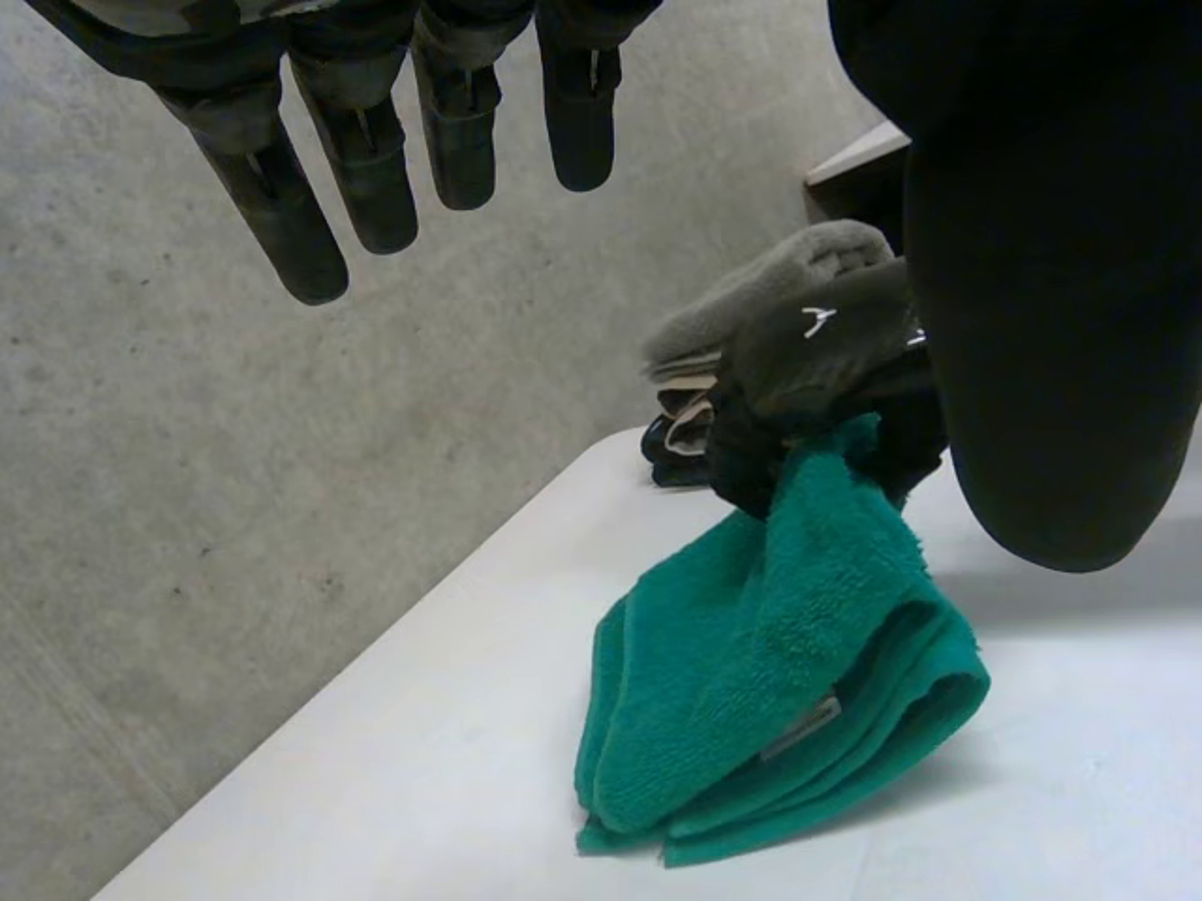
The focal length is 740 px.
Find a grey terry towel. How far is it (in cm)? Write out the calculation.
Location: (823, 252)
Edge pixels: (645, 345), (875, 230)
Apparent size = √((875 - 645)² + (345 - 230)²) = 257 px
Real size ≈ 22.1 cm
Depth = focal length · real size / apparent size = 740 · 22.1 / 257 = 63.6 cm
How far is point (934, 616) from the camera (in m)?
0.276
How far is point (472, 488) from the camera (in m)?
0.863
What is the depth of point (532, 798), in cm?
41.5
